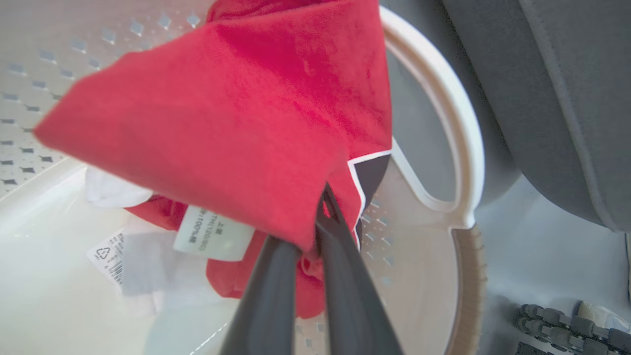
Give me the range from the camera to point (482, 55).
27.6 centimeters
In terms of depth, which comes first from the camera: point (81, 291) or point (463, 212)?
point (463, 212)
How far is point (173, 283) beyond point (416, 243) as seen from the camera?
6.9 centimeters
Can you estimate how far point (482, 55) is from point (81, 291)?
45.1 centimeters
